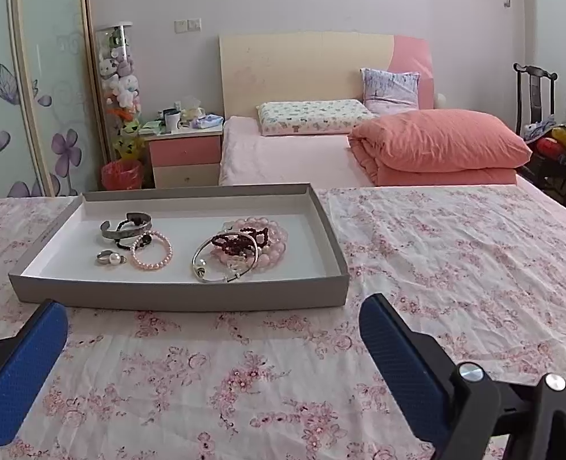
> Next, the distance between point (261, 86) and point (249, 257). In cm, please. Round it. Answer in a sentence.
My estimate is 198 cm.
> how far is point (359, 398) from point (412, 220) in real life
In cm, please. Round it. Tell me briefly.
Roughly 28 cm.
> Given 69 cm, is point (266, 337) nearer the camera than that? Write 1 for yes and 0 for no.
1
> I want to know how far point (8, 166) is from the camera. In cm, please. Round it. Tell me briefly.
Roughly 116 cm.
> How far away does point (249, 257) sit from the point where this was shot in cm? Round it. Tell me briefly.
36 cm, roughly.
> Along the optical axis, what's the offset from point (359, 398) to point (261, 86) in cm? Round it. Tell me briefly.
By about 188 cm.
> Tell me how far into the scene point (412, 220) sits, measured from the camera. In cm, please. Round it. Tell me briefly.
45 cm, roughly.
